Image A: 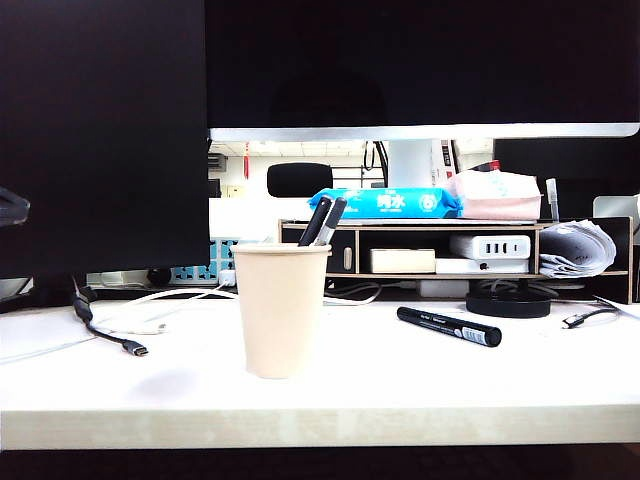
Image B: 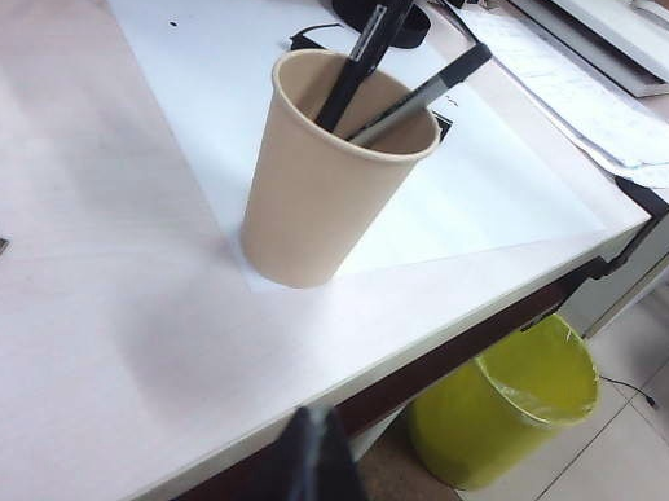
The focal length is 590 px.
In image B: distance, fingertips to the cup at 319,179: 0.148 meters
